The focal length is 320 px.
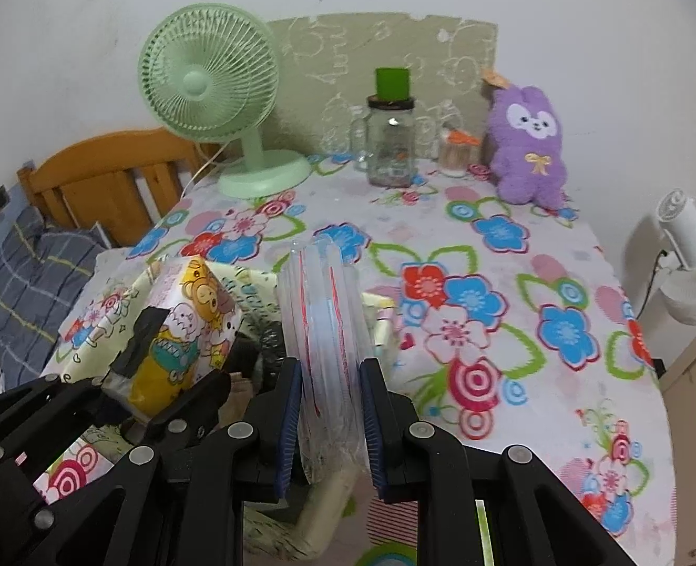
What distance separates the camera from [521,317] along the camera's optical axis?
29.9cm

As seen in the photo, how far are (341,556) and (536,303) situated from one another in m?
0.303

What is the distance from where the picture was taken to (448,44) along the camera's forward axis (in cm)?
43.0

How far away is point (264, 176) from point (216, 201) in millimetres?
93

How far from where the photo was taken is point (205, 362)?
0.430 feet

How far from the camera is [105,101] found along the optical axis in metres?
0.550

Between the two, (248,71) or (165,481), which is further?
(248,71)

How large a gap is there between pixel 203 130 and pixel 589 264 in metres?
0.569

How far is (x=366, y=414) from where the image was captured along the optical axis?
9.7 centimetres

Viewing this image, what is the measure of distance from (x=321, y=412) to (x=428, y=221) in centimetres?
35.2

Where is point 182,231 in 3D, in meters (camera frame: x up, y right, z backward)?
(0.080, -0.253, -0.447)

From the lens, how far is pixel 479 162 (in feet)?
1.852

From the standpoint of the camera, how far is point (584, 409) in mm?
217

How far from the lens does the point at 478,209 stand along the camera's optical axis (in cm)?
44.7

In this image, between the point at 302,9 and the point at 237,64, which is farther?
the point at 302,9

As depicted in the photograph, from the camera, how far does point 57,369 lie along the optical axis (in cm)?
25.9

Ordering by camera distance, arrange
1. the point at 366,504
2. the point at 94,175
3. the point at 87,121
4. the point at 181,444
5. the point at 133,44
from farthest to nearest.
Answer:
the point at 94,175, the point at 87,121, the point at 133,44, the point at 366,504, the point at 181,444

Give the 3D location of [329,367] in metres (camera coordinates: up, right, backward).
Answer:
(-0.034, -0.007, -0.125)

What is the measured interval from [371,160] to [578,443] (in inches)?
17.86

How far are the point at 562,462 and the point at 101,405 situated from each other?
0.997 feet

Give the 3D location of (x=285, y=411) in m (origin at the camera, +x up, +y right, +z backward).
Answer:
(-0.037, -0.018, -0.087)

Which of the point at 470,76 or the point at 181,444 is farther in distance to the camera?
the point at 470,76

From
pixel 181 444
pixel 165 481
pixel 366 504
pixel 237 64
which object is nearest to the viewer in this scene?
pixel 165 481
